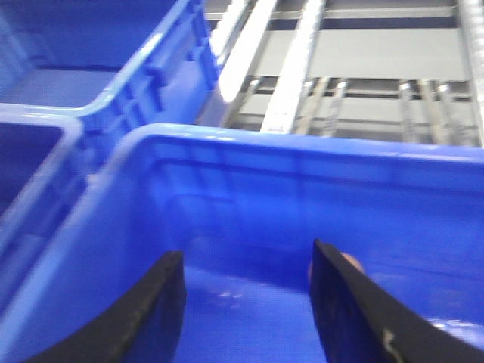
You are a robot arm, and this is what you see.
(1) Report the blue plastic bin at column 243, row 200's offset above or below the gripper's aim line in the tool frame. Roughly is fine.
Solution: Down: 3 inches
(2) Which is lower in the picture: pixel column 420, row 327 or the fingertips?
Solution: Pixel column 420, row 327
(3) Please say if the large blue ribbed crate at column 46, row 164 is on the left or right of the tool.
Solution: Left
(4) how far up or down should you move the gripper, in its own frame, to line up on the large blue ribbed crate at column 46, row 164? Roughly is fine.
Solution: Down: 1 inch
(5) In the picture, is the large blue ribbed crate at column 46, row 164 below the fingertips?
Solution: No
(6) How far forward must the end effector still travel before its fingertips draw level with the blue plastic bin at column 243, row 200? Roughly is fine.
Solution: 8 inches
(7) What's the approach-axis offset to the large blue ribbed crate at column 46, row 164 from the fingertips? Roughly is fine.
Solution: 7 inches
